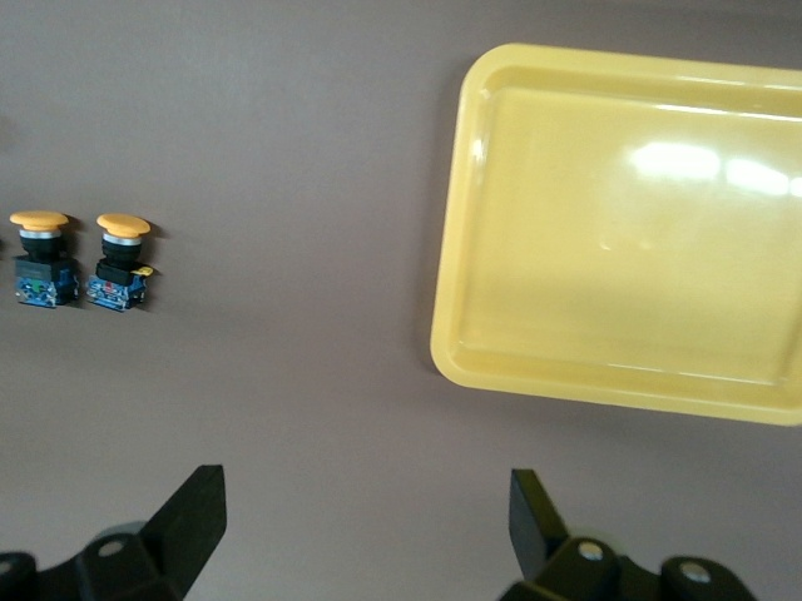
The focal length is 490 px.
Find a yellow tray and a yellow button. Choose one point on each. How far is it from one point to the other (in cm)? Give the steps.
Yellow tray: pixel (622, 257), depth ≈ 40.2 cm
Yellow button: pixel (123, 226), depth ≈ 39.5 cm
Gap across the image ≈ 41.3 cm
Depth gap = 40.2 - 39.5 = 0.7 cm
Distance = √(gap across the image² + depth gap²) = √(41.3² + 0.7²) = 41.3 cm
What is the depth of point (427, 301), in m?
0.422
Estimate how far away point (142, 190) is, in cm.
41.7
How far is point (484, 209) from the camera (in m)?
0.399
